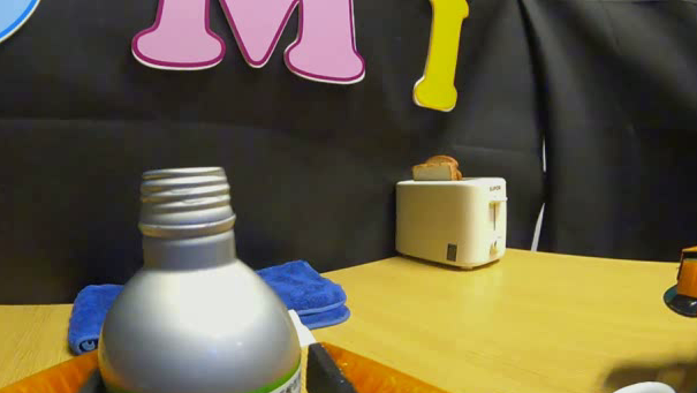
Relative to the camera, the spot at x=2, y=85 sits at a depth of 27 centimeters.
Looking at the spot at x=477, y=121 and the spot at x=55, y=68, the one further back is the spot at x=477, y=121.
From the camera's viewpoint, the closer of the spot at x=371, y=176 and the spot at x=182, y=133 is the spot at x=182, y=133.
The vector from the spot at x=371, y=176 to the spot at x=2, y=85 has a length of 56 centimeters.
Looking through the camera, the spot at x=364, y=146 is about 60 centimeters away.
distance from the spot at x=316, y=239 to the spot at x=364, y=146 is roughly 19 centimeters
